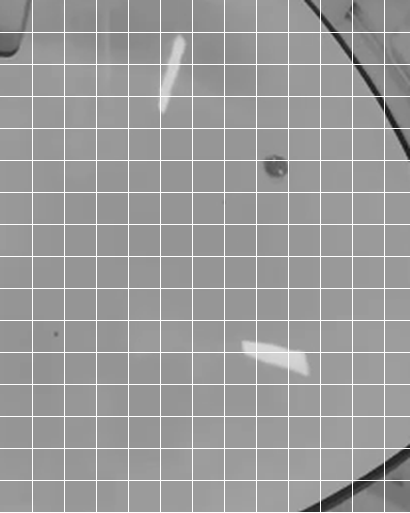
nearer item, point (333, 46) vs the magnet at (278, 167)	magnet at (278, 167)
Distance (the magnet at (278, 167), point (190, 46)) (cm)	23.9
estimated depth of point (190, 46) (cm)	43.8
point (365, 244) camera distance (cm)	43.7
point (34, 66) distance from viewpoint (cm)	35.7
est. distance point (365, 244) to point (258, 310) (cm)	20.3
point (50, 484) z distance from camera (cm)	24.7
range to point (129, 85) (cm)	38.6
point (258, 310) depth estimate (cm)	36.1
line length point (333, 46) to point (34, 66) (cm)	55.8
